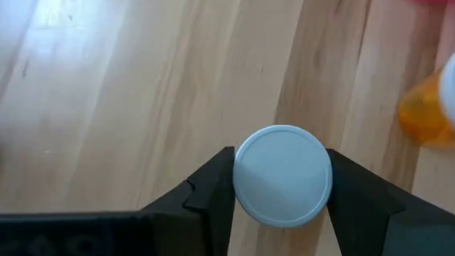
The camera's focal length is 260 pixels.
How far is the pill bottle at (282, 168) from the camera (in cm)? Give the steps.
Physical size ≈ 3.5 cm
Endpoints: (282, 125), (282, 227)
Apparent size = 227 − 125 = 102 px
Distance from the camera = focal length × physical size ÷ apparent size = 260 × 3.5 ÷ 102 = 8.9 cm
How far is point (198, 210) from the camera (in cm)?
6.0
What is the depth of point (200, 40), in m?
0.19
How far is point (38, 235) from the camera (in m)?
0.04
